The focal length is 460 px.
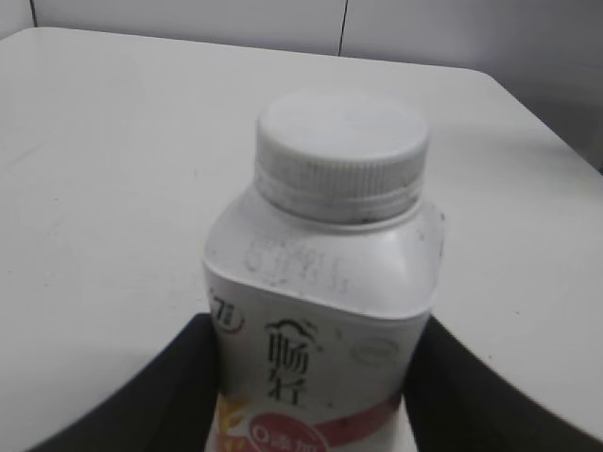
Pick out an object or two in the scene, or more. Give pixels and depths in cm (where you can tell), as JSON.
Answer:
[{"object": "yili changqing bottle", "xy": [325, 312], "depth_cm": 8.5}, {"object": "cap", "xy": [341, 151]}]

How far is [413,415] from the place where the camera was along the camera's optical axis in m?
0.111

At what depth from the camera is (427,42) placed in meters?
0.550

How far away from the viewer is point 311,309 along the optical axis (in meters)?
0.085

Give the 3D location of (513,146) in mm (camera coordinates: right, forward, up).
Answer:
(187, 409, 71)

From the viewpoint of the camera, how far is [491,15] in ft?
1.738

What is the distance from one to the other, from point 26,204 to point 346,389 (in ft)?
0.781

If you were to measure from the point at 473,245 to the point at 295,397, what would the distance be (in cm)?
21.0

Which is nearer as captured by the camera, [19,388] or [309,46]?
[19,388]

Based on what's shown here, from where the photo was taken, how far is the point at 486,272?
0.263 m

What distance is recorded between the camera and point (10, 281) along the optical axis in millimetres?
218

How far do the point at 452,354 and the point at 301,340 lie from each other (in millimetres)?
31

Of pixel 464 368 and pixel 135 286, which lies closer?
pixel 464 368

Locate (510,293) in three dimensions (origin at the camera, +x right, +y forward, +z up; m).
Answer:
(0.114, 0.254, -0.037)

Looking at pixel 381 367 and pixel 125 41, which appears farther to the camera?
pixel 125 41

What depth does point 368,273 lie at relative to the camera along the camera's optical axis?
87 mm

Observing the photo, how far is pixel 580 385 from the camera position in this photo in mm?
212

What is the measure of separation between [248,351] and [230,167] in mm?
238
